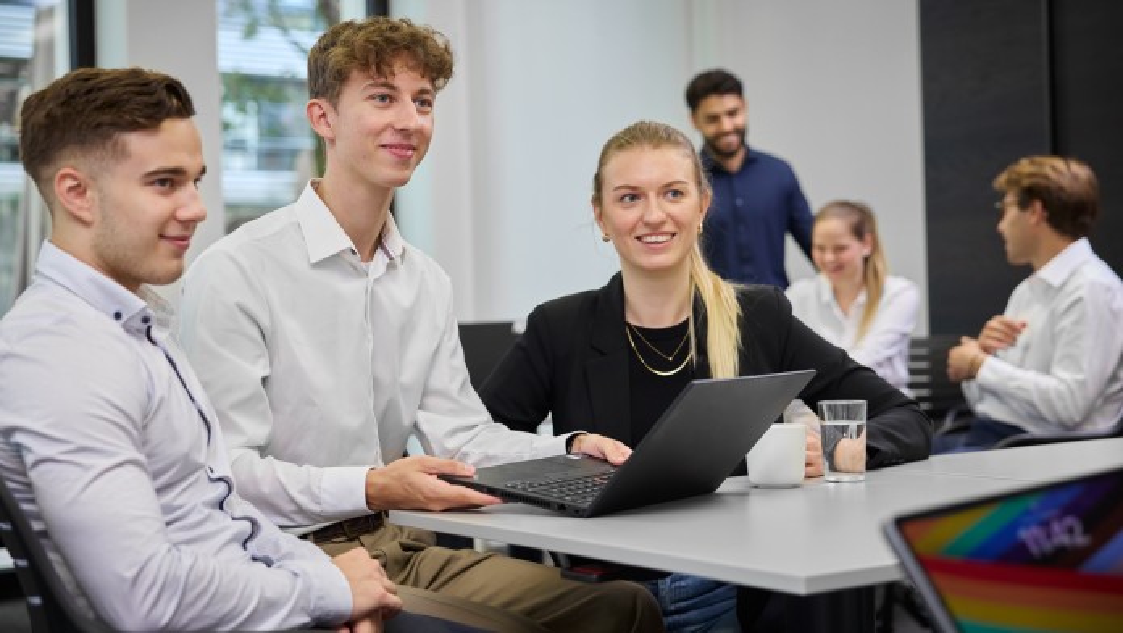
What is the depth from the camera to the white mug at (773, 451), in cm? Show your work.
Edges: (776, 423), (776, 488)
Actual size across the line of sight ≈ 9.8 cm
Size in pixels = 488 - 423 = 65 px
Focal length ≈ 1410 px
Distance = focal length * actual size / size in pixels = 1410 * 9.8 / 65 = 212.6 cm
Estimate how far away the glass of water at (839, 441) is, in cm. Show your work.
Edges: (844, 399), (844, 482)
Actual size across the line of sight ≈ 12.8 cm
Size in pixels = 482 - 399 = 83 px
Distance = focal length * actual size / size in pixels = 1410 * 12.8 / 83 = 217.4 cm
